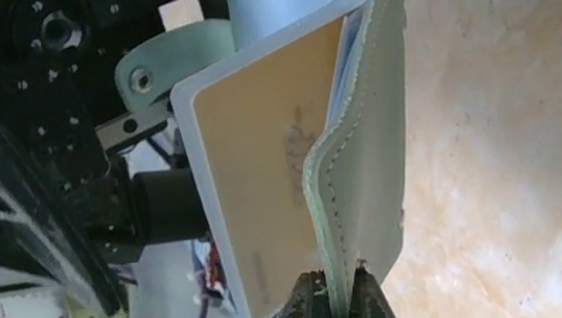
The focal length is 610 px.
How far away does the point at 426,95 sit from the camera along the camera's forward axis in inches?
11.25

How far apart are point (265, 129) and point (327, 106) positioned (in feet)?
0.055

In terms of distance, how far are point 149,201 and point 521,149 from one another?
340 millimetres

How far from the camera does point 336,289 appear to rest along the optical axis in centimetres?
11.7

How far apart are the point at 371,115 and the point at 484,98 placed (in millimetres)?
139

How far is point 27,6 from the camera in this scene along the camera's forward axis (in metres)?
0.221

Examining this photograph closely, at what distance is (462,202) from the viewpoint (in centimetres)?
26.9

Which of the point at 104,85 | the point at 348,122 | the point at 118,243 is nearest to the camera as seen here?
the point at 348,122

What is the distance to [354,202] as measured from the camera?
128mm

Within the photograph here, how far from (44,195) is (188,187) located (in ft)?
1.144

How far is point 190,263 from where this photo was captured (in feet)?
2.088

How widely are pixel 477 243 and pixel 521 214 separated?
0.031m

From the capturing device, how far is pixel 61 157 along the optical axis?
0.231m

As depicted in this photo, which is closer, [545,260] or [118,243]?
[545,260]

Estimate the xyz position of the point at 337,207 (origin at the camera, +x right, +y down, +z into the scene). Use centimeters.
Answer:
(1.1, 0.9, 11.9)

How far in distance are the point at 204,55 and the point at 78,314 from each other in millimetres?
762

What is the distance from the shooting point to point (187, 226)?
0.519 meters

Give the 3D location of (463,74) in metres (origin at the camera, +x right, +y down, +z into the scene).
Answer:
(0.080, -0.037, 0.262)

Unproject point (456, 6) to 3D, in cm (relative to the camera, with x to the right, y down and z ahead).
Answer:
(7.7, -6.6, 26.3)

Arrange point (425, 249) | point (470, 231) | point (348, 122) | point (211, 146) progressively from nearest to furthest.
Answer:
point (348, 122) → point (211, 146) → point (470, 231) → point (425, 249)

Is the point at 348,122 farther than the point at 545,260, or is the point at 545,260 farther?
the point at 545,260

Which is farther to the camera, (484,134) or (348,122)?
(484,134)

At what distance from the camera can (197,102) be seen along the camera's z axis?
0.137 m
